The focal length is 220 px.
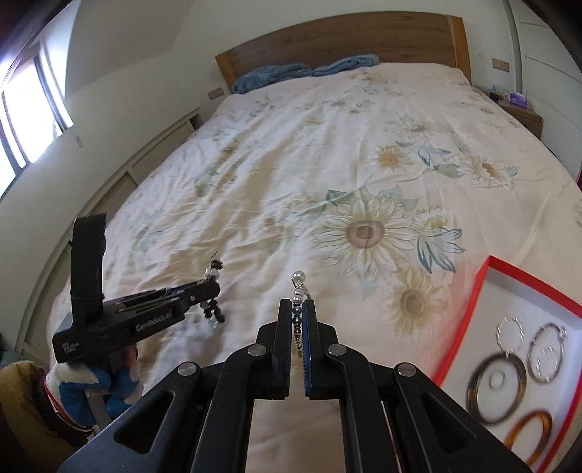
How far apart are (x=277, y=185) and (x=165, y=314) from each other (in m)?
0.33

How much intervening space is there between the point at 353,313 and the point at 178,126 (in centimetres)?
210.0

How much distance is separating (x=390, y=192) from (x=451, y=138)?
27.4 centimetres

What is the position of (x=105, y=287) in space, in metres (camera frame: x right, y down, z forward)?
(-0.468, 0.098, 0.395)

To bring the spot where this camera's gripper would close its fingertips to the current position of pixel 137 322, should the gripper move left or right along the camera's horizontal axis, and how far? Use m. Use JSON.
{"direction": "left", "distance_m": 0.111}

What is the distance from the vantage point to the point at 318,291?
24.9 centimetres

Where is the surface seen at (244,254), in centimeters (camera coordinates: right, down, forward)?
(-7.7, 1.0, 32.9)

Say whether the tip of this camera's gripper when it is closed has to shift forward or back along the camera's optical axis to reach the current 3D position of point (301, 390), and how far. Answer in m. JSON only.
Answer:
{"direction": "forward", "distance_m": 0.059}

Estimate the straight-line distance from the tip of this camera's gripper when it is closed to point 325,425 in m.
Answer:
0.13

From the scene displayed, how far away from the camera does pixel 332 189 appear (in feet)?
1.18

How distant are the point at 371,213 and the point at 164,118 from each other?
6.413 feet

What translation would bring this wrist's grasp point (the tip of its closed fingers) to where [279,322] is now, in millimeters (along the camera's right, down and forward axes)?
(-9, -2, -30)

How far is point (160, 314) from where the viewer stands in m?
0.14

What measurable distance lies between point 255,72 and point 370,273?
1.48 metres

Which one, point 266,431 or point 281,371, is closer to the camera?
point 281,371

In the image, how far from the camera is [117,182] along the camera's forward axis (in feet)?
3.83

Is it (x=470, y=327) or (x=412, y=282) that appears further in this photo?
(x=412, y=282)

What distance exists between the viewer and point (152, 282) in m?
0.33

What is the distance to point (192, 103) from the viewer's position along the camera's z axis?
1660 millimetres

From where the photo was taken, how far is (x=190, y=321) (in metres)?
0.28

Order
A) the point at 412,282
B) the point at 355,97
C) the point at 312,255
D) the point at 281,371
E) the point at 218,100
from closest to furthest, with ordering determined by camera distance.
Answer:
the point at 281,371 < the point at 412,282 < the point at 312,255 < the point at 355,97 < the point at 218,100

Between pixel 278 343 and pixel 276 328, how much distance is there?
1.0cm

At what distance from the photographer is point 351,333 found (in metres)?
0.21

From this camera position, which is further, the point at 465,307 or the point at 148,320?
the point at 465,307

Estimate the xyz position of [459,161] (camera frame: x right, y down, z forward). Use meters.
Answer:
(0.306, -0.162, 0.316)

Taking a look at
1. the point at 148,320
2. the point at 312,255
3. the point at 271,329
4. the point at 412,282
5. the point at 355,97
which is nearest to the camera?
the point at 271,329

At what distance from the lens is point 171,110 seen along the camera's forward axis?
4.788 feet
